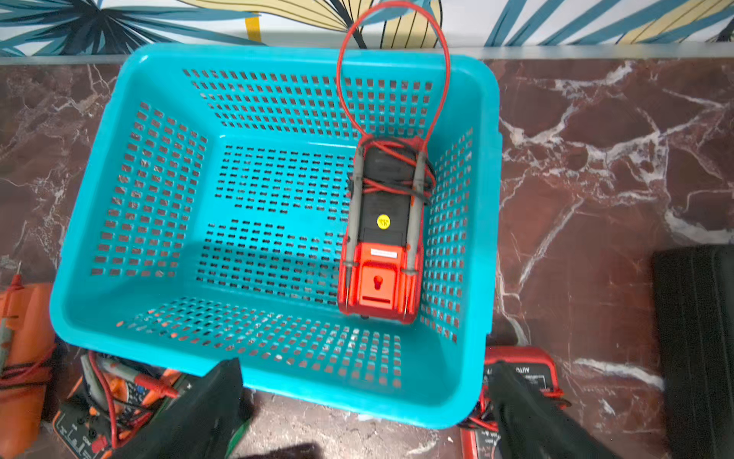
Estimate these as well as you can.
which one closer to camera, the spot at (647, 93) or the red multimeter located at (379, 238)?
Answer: red multimeter located at (379, 238)
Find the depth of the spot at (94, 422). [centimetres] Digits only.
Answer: 26.9
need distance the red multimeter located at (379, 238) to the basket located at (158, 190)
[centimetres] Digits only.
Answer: 24.6
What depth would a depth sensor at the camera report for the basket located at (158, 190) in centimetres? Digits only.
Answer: 28.2
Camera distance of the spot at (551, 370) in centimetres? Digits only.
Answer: 22.9
